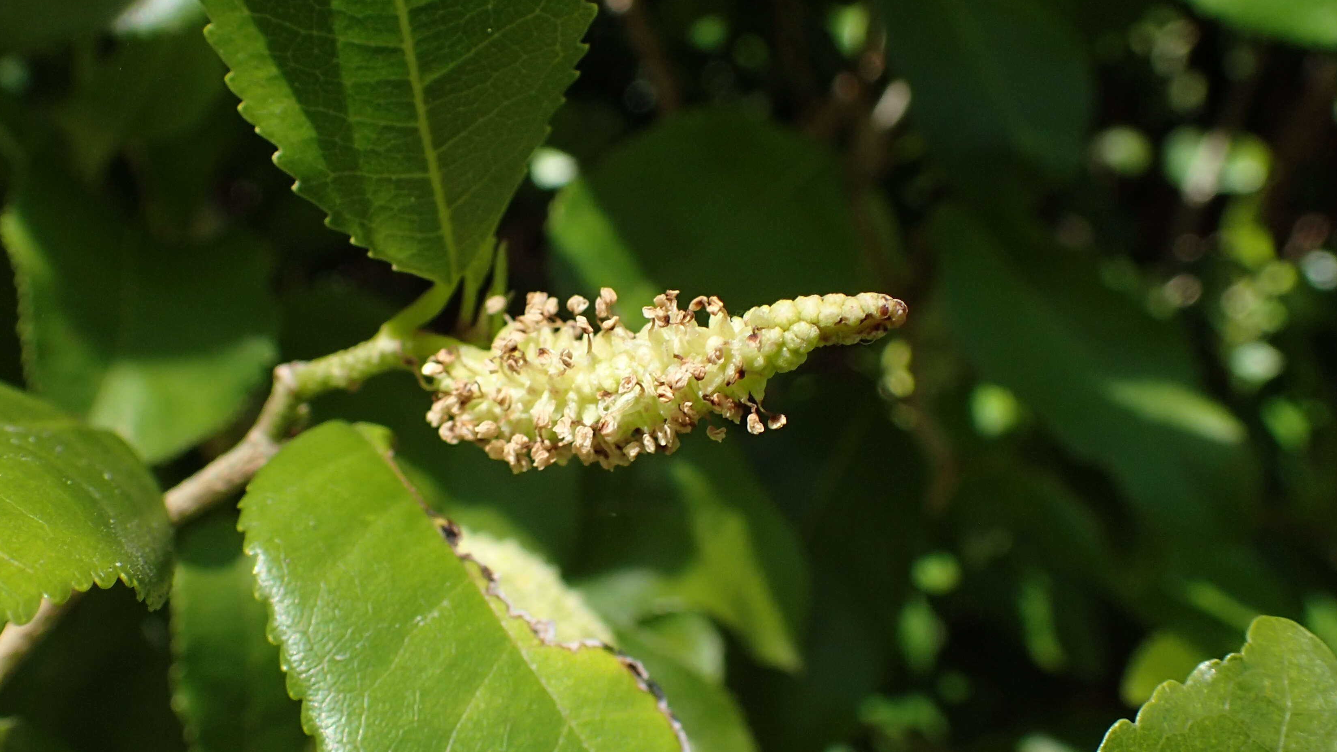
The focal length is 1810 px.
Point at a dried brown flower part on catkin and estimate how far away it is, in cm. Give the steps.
Pixel: (631, 374)
Edge pixels: (428, 411), (904, 318)
Span in pixels = sqrt((904 - 428)^2 + (411 - 318)^2) = 485 px
Physical span ≈ 3.0 cm
Distance from the camera = focal length * physical span / span in pixels = 1810 * 3.0 / 485 = 11.2 cm
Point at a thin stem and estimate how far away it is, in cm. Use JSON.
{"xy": [178, 511], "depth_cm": 12.9}
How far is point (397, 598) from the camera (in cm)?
11.4
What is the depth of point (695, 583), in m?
0.172
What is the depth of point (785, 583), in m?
0.177
